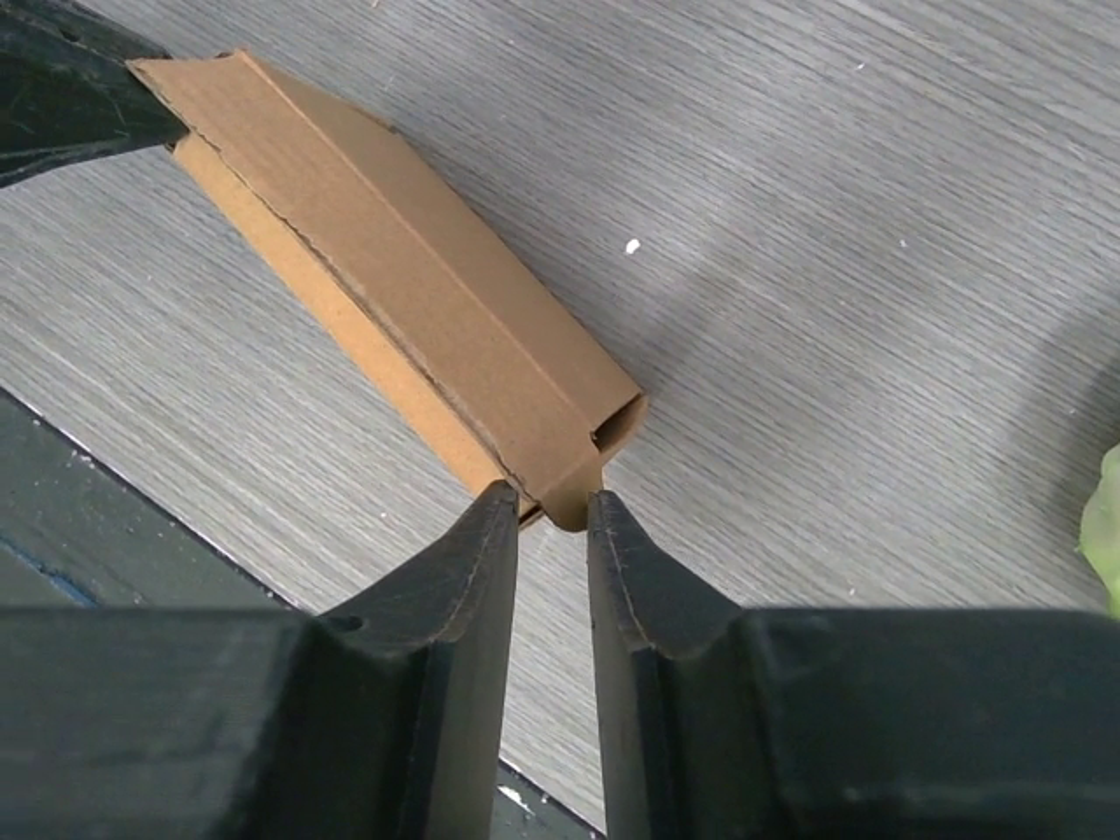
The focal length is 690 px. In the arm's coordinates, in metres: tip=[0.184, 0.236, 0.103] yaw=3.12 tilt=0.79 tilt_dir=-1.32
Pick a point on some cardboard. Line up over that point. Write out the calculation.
Cardboard: pixel (441, 315)
Where the gripper would land: (549, 501)
Offset right in the picture ≈ -0.027 m
Offset up in the picture ≈ 0.039 m
Picture right, in the arm's axes = (cos(yaw), sin(yaw)) = (cos(3.12), sin(3.12)) = (-1.000, 0.022)
Picture up, in the arm's axes = (-sin(yaw), cos(yaw)) = (-0.022, -1.000)
Move = offset right × picture right + offset up × picture up = -0.027 × (-1.000, 0.022) + 0.039 × (-0.022, -1.000) = (0.026, -0.040) m
New position = tip + move = (0.184, 0.236) + (0.026, -0.040) = (0.210, 0.196) m
Length of the move = √(0.026² + (-0.040)²) = 0.048 m
Lined up to begin with (within 0.02 m)? 0.048 ≥ 0.02, so no
